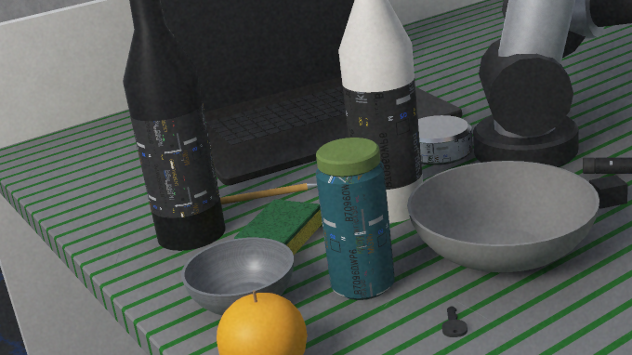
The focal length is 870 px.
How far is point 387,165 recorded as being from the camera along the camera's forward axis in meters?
0.91

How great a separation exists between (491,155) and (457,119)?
0.299 feet

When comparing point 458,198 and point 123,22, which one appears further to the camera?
point 123,22

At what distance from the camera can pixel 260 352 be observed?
67.4cm

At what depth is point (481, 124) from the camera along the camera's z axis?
3.488ft

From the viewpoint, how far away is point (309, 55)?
1.32 metres

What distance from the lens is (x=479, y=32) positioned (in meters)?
1.56

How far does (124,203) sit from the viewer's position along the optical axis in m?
1.06

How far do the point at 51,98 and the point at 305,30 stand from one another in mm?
400

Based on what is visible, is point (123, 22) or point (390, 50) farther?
point (123, 22)

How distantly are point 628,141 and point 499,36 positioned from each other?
51.2cm

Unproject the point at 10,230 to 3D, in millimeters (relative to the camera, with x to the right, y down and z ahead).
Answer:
(-471, 81, 1345)

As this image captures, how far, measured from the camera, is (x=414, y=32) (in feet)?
5.28

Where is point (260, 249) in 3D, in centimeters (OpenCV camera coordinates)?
(-5.4, 7.1, 85.3)

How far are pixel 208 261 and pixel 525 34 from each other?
43.2 cm

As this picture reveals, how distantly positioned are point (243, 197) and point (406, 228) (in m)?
0.21

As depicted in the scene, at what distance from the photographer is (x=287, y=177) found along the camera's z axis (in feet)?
3.53

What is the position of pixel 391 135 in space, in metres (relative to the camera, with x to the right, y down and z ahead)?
(0.078, -0.044, 0.893)

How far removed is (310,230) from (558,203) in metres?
0.26

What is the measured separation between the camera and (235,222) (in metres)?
0.98
